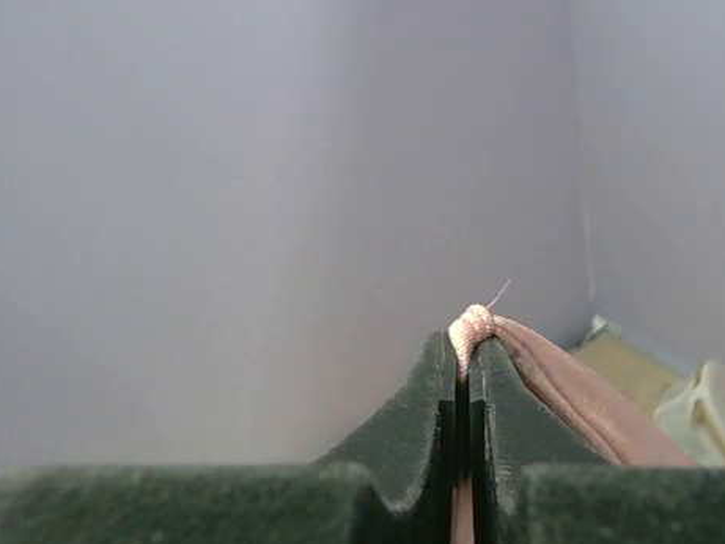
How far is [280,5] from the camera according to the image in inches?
26.95

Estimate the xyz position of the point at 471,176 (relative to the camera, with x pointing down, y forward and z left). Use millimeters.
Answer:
(-122, 863, -141)

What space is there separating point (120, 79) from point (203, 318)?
0.838ft

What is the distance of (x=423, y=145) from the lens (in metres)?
0.816

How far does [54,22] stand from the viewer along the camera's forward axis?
60.7 cm

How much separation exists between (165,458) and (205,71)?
423 millimetres

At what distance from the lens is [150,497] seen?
1.40 inches

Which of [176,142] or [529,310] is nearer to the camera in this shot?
[176,142]

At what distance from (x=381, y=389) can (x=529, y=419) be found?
830 millimetres

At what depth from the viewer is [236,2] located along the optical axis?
0.666 m

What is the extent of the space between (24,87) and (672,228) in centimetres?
71.9

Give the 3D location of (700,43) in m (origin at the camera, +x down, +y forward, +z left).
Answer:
(-0.247, 0.681, -0.362)

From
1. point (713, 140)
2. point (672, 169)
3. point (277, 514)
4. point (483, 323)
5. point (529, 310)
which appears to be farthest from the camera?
point (529, 310)

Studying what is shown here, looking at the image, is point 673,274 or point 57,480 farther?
point 673,274

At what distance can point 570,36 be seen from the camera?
85.7cm

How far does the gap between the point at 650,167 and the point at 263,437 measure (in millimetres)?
587

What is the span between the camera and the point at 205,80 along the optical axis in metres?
0.678

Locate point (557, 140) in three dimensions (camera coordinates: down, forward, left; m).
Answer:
(-0.182, 0.910, -0.270)

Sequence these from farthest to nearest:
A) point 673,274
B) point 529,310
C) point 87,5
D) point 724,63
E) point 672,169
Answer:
point 529,310, point 673,274, point 672,169, point 724,63, point 87,5

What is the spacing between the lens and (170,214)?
0.709 meters

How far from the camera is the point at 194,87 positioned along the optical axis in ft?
2.218

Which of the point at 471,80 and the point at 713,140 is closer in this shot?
the point at 713,140

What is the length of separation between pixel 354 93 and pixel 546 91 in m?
0.281
